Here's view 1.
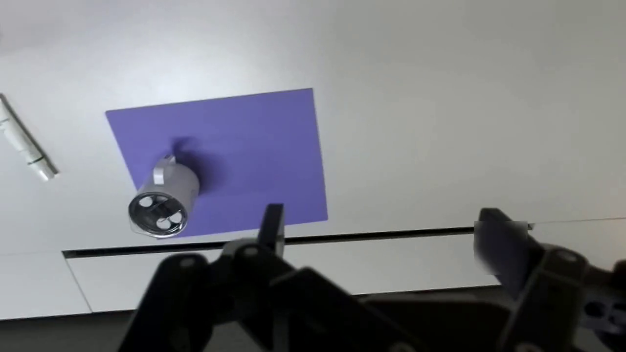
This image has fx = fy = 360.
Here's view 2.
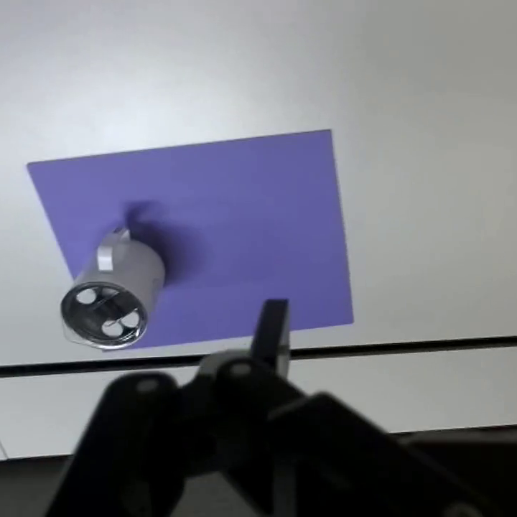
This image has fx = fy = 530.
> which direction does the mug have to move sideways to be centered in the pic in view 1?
Right.
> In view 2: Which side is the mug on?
Left.
